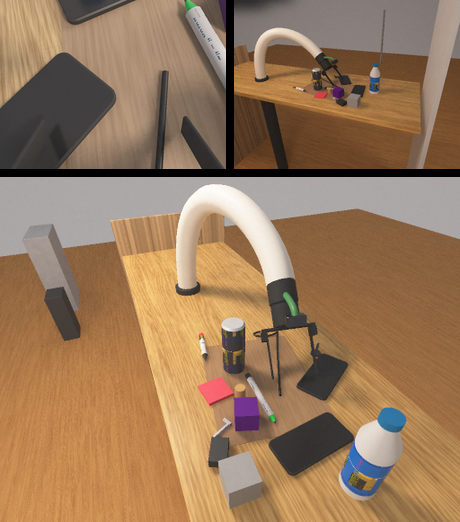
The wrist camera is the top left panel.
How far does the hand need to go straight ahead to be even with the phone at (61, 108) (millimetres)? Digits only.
16
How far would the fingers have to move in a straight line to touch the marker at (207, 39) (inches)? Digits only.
4.2
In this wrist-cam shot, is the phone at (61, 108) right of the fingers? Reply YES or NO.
NO
